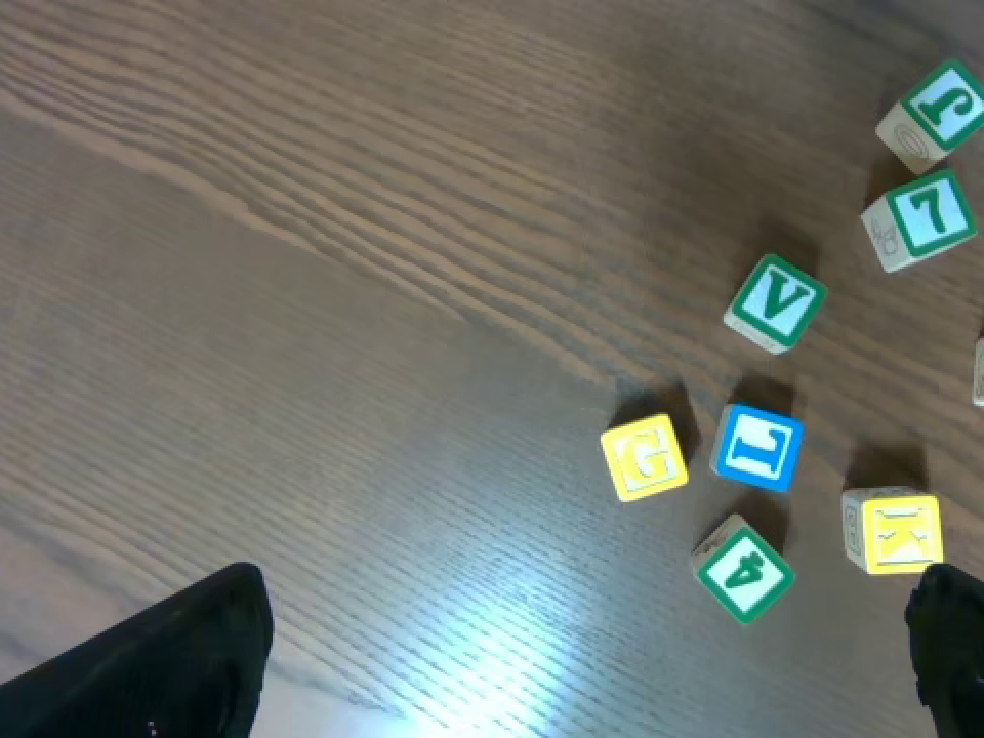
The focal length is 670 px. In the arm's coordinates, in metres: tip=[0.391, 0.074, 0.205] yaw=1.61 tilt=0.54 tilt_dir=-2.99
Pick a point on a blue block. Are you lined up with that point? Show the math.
Blue block: at (757, 443)
Spot straight below the gripper: (610, 485)
Offset right in the picture ≈ 0.060 m
Offset up in the picture ≈ 0.018 m
Picture right, in the arm's axes = (cos(yaw), sin(yaw)) = (cos(1.61), sin(1.61)) = (-0.039, 0.999)
Picture up, in the arm's axes = (-sin(yaw), cos(yaw)) = (-0.999, -0.039)
Move = offset right * picture right + offset up * picture up = 0.060 * (-0.039, 0.999) + 0.018 * (-0.999, -0.039) = (-0.020, 0.059) m
New position = tip + move = (0.391, 0.074) + (-0.020, 0.059) = (0.371, 0.133) m
Distance to move = sqrt((-0.020)^2 + 0.059^2) = 0.062 m
Lined up (within 0.02 m)? 0.062 >= 0.02, so no
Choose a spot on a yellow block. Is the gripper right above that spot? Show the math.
Yellow block: at (640, 443)
Spot straight below the gripper: (610, 485)
Offset right in the picture ≈ 0.012 m
Offset up in the picture ≈ 0.017 m
Picture right, in the arm's axes = (cos(yaw), sin(yaw)) = (cos(1.61), sin(1.61)) = (-0.039, 0.999)
Picture up, in the arm's axes = (-sin(yaw), cos(yaw)) = (-0.999, -0.039)
Move = offset right * picture right + offset up * picture up = 0.012 * (-0.039, 0.999) + 0.017 * (-0.999, -0.039) = (-0.017, 0.011) m
New position = tip + move = (0.391, 0.074) + (-0.017, 0.011) = (0.374, 0.085) m
Distance to move = sqrt((-0.017)^2 + 0.011^2) = 0.02025 m
Lined up (within 0.02 m)? 0.02025 >= 0.02, so no
